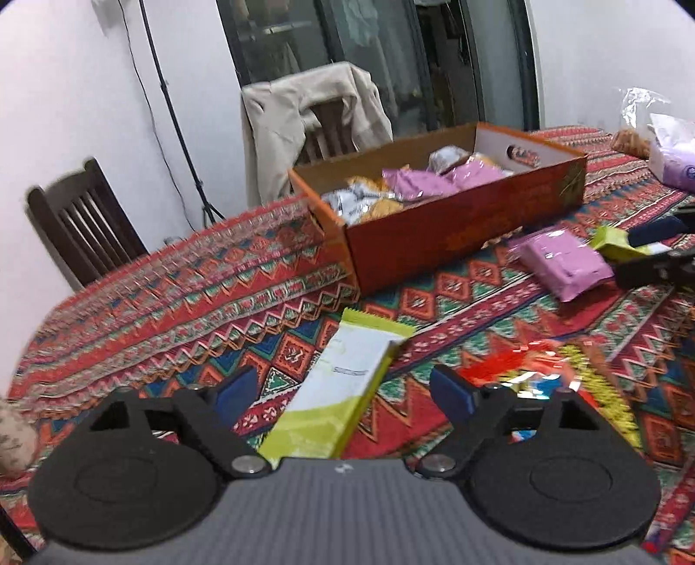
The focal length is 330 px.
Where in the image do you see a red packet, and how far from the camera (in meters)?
[543,378], 0.152 meters

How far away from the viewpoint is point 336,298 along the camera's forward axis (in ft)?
0.933

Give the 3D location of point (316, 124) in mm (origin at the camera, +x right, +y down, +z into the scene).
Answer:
(-102, -595, 1058)

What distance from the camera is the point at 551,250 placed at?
0.238 meters

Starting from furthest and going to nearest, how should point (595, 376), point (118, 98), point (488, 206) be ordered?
point (118, 98) → point (488, 206) → point (595, 376)

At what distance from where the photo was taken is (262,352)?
0.250 metres

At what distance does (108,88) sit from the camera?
2.697 feet

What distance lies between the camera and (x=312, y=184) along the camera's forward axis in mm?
430

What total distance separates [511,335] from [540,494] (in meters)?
0.188

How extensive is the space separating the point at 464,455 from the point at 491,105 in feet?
8.856

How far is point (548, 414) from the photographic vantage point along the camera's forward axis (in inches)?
2.70

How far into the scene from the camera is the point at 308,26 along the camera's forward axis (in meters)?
1.489

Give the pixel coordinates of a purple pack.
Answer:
[673,157]

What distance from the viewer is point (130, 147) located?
0.981m

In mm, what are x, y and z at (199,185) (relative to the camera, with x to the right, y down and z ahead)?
(-734, -527, 1463)

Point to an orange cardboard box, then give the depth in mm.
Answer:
(456, 226), 268 mm

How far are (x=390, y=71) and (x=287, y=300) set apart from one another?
92.39 inches

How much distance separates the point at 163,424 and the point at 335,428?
0.337ft

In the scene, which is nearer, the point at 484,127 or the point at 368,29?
the point at 484,127

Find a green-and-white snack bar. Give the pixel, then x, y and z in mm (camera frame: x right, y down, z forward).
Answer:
(339, 391), at (-3, 58, 180)

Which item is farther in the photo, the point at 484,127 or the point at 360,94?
the point at 360,94
